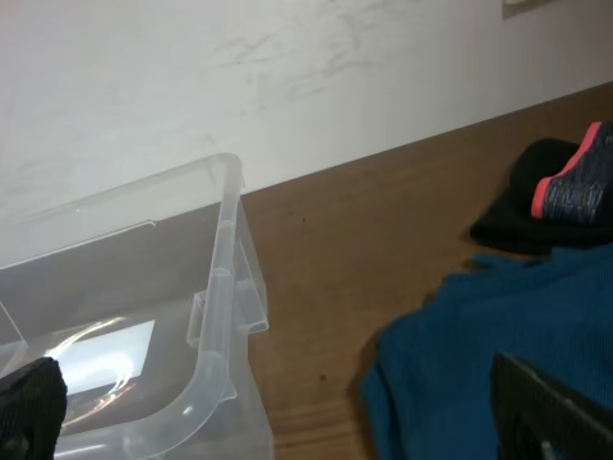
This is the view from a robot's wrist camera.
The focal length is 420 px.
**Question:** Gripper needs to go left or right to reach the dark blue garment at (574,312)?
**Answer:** right

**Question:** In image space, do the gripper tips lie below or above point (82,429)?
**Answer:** above

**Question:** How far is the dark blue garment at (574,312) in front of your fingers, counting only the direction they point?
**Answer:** 0.118 m

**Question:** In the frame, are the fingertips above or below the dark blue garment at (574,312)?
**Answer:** below

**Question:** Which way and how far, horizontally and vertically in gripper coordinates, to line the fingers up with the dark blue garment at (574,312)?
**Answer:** right by 0.173 m and down by 0.066 m

